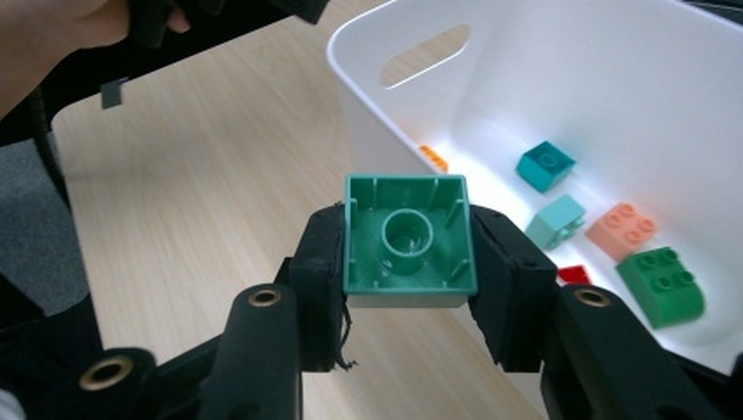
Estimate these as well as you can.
Prompt: What would you say the width of the green brick @ (x=663, y=286) is?
Response: Roughly 3.8 cm.

Prompt: What's the length of the vector from the white bin @ (x=360, y=105) to the small red brick @ (x=575, y=273)?
Response: Roughly 18.5 cm.

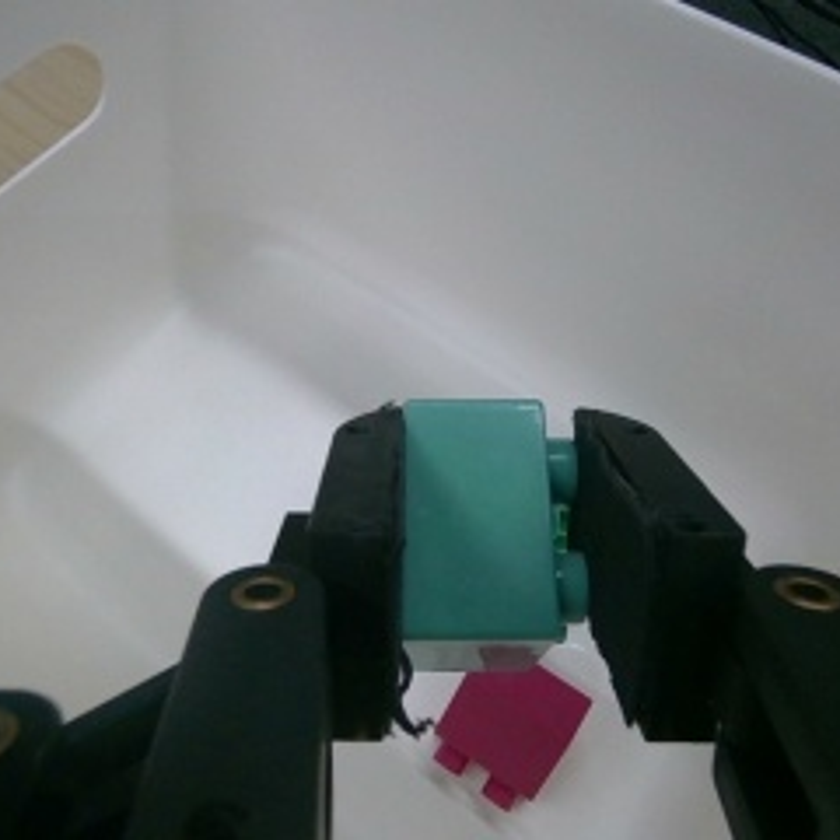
Prompt: What would you say the width of the magenta block is?
Response: Roughly 3.3 cm.

Prompt: What's the length of the vector from the magenta block @ (x=512, y=733) to the teal brick @ (x=481, y=533)?
Response: Roughly 13.1 cm.

